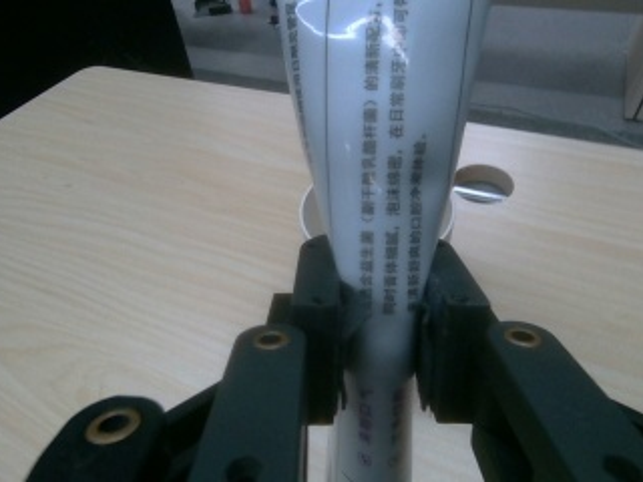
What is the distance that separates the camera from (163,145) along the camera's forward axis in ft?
1.448

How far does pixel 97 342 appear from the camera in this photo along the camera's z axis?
294 mm

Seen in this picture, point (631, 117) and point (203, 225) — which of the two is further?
point (631, 117)

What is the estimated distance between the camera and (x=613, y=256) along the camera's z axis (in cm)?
29.0

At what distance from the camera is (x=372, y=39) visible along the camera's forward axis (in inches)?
2.65

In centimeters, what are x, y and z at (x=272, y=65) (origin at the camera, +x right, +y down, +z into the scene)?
(-20.5, -73.6, 182.9)

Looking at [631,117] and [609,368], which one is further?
[631,117]

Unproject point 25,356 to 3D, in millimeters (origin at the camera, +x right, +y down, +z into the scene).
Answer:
(-198, 77, 294)

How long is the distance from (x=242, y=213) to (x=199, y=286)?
0.074m

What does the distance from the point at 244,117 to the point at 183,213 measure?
0.472 feet

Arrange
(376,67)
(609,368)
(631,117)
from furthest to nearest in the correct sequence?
(631,117), (609,368), (376,67)

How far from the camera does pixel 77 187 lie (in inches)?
16.23

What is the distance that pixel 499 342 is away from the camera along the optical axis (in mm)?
69

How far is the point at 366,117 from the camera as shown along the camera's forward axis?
2.84 inches

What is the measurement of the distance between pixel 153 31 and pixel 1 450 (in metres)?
1.334

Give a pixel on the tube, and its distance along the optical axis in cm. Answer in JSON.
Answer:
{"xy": [388, 151], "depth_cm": 7.4}

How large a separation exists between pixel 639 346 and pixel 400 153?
9.97 inches

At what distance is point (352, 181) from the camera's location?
0.077 m
